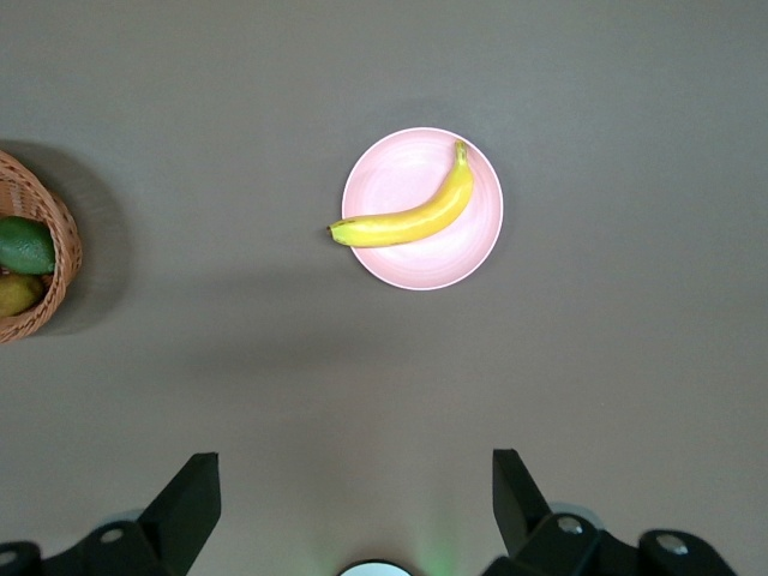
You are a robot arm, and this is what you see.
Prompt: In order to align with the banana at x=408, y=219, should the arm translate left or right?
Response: Should be right.

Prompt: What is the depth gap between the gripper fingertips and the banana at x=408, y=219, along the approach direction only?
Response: About 40.9 cm.

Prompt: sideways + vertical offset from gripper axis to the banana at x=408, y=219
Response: Go 4.1 cm right and 9.8 cm up.

